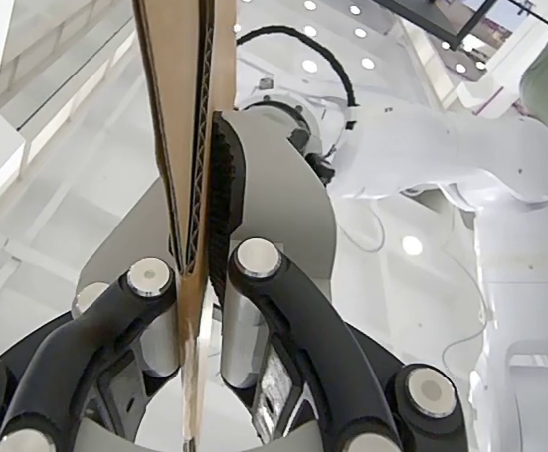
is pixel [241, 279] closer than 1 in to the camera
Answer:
nope
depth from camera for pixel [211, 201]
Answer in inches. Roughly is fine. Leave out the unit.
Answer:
4
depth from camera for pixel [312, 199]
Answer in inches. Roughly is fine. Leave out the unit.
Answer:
4
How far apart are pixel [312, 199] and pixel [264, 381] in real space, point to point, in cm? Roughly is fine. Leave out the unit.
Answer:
4
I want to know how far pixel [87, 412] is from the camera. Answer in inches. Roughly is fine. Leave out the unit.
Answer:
3
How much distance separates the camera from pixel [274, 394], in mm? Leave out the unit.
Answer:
91
